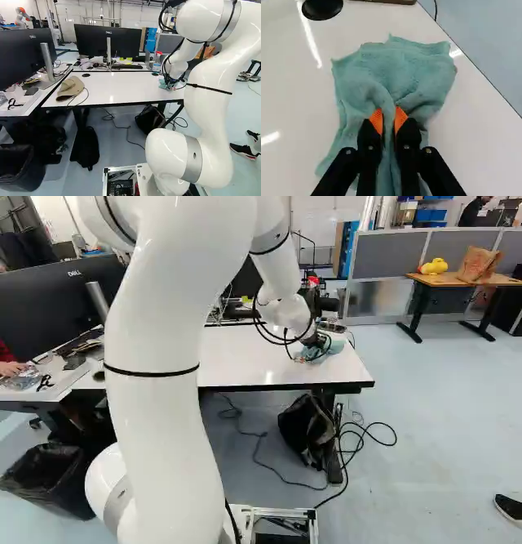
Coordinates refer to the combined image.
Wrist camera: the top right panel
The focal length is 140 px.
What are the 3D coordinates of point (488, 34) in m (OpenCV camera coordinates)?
(0.887, -0.589, 1.300)

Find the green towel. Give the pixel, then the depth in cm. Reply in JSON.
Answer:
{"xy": [397, 75], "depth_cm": 16.9}

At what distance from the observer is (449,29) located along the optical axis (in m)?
1.307

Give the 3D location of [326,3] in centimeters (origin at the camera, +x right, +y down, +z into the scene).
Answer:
(-14.2, -20.5, 29.5)

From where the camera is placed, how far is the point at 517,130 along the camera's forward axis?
214 millimetres

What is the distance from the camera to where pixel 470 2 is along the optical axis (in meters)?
1.431

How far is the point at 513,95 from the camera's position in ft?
3.597

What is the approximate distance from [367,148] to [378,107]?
0.045m

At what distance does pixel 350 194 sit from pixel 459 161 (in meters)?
0.147

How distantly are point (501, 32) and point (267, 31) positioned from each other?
170.6 centimetres

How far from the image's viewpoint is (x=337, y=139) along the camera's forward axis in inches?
7.37

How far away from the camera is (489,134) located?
21.1 centimetres

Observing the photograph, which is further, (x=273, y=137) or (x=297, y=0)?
(x=297, y=0)

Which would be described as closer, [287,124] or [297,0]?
[287,124]

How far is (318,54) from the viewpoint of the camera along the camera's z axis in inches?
9.98

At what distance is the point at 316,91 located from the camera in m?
0.229

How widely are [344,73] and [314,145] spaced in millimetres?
112
